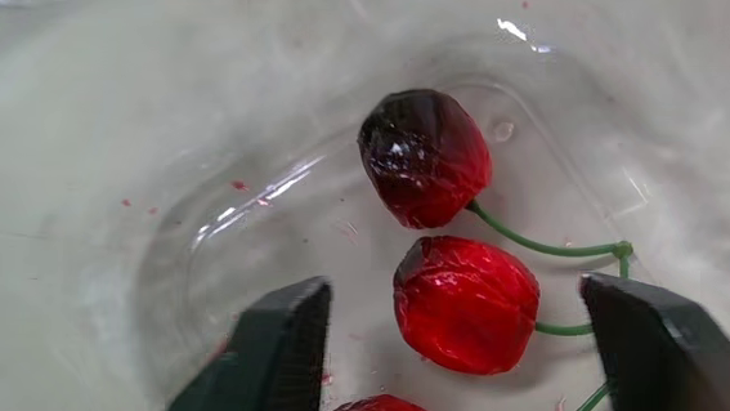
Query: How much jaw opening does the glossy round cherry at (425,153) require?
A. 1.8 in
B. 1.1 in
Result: B.
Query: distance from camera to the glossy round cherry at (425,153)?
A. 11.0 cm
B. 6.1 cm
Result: A.
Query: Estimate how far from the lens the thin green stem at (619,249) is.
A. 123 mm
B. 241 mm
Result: A.
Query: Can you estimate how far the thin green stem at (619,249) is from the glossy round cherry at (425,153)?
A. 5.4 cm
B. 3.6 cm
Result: A.
